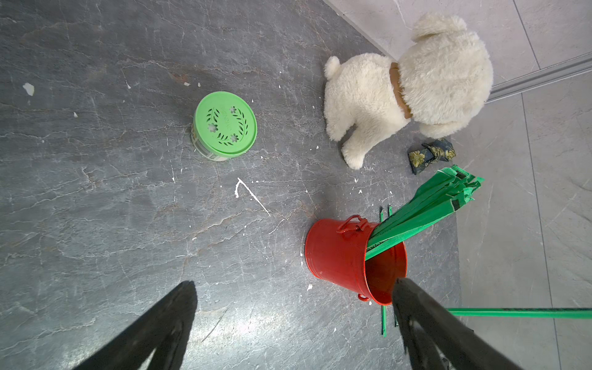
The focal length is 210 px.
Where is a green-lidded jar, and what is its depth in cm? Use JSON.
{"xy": [225, 122], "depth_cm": 22.5}
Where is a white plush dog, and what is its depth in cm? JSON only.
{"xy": [442, 79], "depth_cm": 26.4}
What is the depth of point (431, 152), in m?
0.56
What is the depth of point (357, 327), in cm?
37.5
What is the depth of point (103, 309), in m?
0.19
